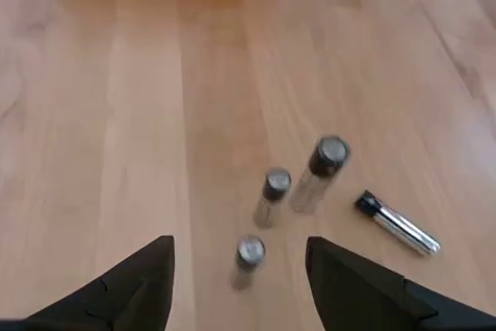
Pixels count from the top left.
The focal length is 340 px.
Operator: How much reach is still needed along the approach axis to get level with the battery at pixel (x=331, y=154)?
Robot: 38 mm
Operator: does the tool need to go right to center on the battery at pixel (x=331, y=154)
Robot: yes
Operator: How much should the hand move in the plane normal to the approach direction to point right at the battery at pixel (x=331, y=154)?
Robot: right 36 mm; up 22 mm
